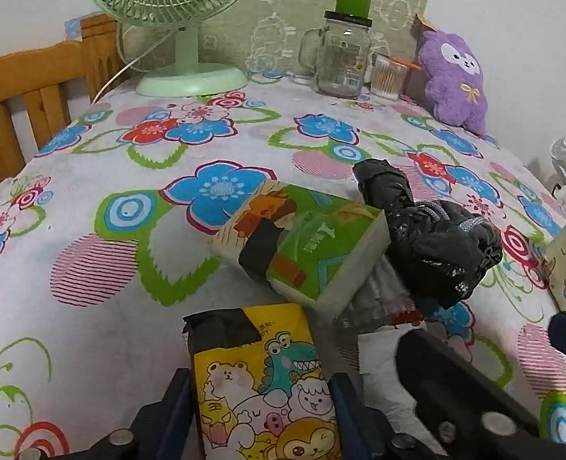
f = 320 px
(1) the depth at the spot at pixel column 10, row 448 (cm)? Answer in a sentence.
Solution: The z-distance from the camera to the spot at pixel column 10, row 448 is 7.5 cm.
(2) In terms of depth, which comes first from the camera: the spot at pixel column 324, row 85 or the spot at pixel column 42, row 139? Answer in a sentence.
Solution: For the spot at pixel column 324, row 85 versus the spot at pixel column 42, row 139, closer to the camera is the spot at pixel column 324, row 85.
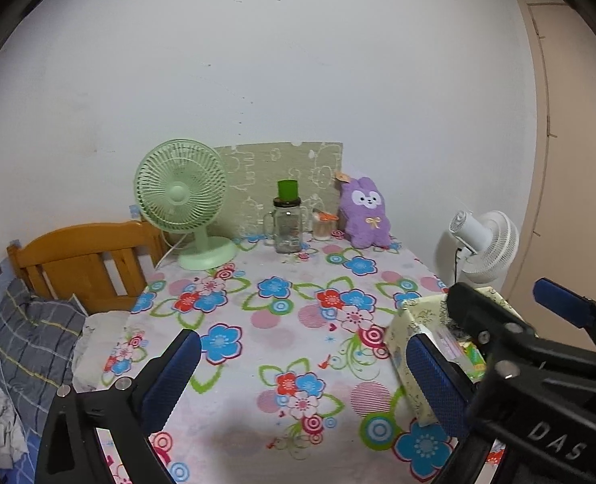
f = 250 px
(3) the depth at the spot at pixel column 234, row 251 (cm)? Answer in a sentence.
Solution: The z-distance from the camera to the spot at pixel column 234, row 251 is 66.4 cm.
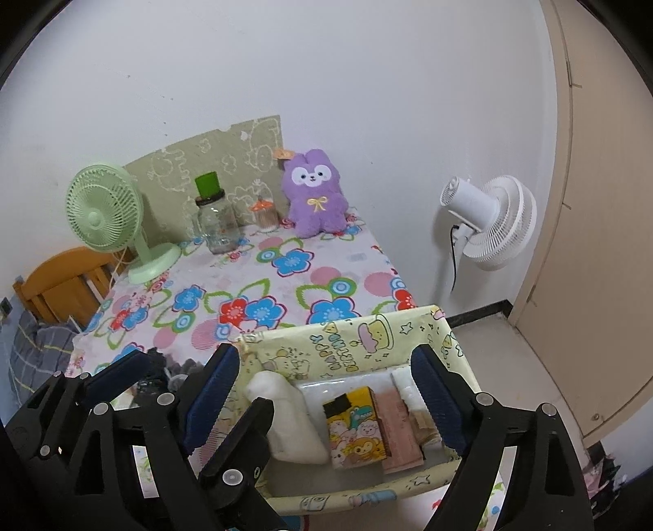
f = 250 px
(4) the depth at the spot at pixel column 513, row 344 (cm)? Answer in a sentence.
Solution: The z-distance from the camera to the spot at pixel column 513, row 344 is 100.5 cm.
